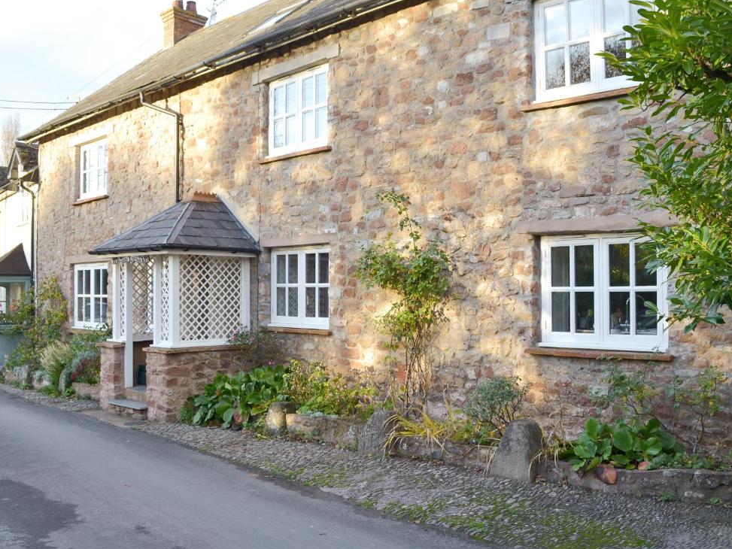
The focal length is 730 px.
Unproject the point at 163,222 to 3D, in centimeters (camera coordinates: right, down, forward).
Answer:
(-328, -84, 1182)

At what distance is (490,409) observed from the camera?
7.84 m

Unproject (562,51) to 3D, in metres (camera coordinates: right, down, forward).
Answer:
(2.26, -2.56, 8.32)

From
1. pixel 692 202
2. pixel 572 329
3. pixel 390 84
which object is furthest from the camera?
pixel 390 84

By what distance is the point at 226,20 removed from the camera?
19.2 meters

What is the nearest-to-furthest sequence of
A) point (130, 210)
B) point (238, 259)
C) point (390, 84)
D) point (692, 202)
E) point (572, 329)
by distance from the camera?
point (692, 202), point (572, 329), point (390, 84), point (238, 259), point (130, 210)

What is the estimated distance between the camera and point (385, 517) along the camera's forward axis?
21.1 ft

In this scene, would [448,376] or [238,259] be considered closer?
[448,376]

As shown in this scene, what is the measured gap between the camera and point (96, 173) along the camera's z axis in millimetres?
16078

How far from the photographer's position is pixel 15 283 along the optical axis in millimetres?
20081

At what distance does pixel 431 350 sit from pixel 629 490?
3.28 metres

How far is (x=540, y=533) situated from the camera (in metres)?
5.83

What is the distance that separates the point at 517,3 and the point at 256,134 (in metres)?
4.97

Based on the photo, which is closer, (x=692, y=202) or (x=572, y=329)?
(x=692, y=202)

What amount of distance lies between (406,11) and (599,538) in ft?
22.9

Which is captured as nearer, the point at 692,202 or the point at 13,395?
the point at 692,202

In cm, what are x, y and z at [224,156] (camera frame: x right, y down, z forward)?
(-242, -201, 1246)

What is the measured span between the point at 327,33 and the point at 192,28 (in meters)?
11.4

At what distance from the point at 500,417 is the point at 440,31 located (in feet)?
16.0

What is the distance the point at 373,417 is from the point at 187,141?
705 cm

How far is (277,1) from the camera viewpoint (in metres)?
17.6

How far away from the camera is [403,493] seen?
6.98m

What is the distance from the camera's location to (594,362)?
7.77 meters
